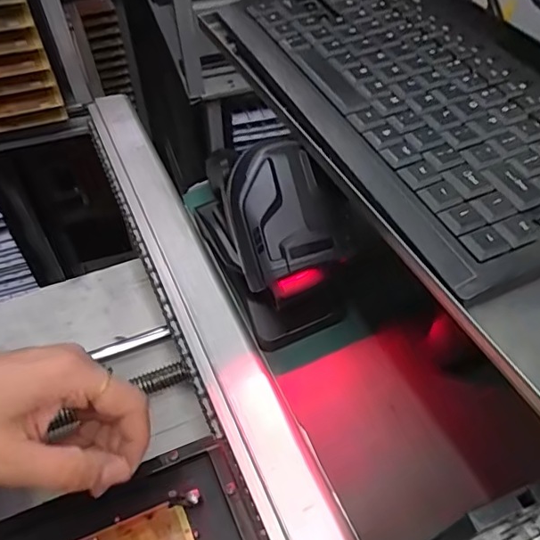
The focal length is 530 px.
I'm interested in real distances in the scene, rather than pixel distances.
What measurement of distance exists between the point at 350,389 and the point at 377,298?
7.4 centimetres

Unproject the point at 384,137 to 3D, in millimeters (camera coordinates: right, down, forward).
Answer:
(63, -72, 298)

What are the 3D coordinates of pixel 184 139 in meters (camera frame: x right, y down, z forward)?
(-0.182, -0.278, 1.173)

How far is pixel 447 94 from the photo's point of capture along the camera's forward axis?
0.321 m

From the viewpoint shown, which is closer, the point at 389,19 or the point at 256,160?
the point at 256,160

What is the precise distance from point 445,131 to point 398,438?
0.210 m

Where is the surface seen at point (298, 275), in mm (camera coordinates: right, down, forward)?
(20, 5, 376)

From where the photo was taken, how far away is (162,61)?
3.235 feet

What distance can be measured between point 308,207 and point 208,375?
154mm

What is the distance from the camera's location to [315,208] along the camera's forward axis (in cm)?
31.9

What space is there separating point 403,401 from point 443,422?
0.102 feet

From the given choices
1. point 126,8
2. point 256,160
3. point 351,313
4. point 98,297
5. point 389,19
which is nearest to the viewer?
point 256,160

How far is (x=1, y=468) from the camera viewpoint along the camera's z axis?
0.242 m

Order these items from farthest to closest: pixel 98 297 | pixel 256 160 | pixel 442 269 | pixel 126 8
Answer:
pixel 126 8
pixel 98 297
pixel 256 160
pixel 442 269

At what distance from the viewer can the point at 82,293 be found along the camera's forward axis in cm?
57.6

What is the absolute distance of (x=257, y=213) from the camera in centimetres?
31.5

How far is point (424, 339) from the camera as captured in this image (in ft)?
1.281

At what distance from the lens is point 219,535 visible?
0.317 metres

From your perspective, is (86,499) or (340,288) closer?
(86,499)

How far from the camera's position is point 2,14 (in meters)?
0.510

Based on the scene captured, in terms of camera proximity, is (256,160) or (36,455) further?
(256,160)

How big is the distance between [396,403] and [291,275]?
0.120 meters

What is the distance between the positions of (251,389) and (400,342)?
0.117 metres
